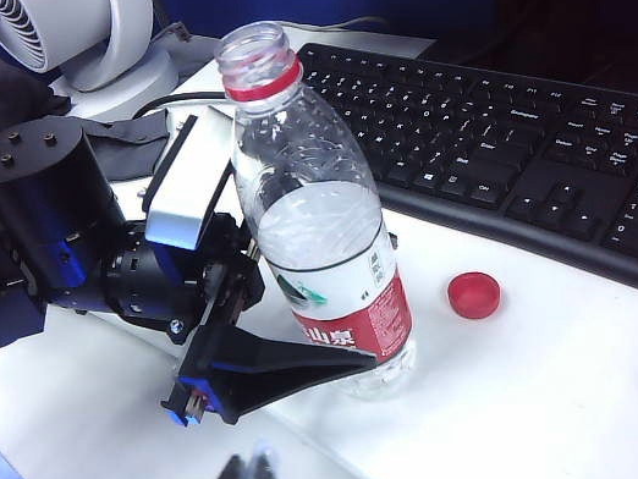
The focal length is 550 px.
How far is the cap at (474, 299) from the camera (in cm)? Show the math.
Physical size ≈ 3.2 cm
Edge pixels: (474, 271), (474, 319)
Size in the image = 319 - 271 = 48 px
Depth = focal length × physical size / size in the image = 550 × 3.2 / 48 = 36.7 cm
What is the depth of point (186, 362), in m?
0.268
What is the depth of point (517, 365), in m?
0.334
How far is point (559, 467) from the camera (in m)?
0.292
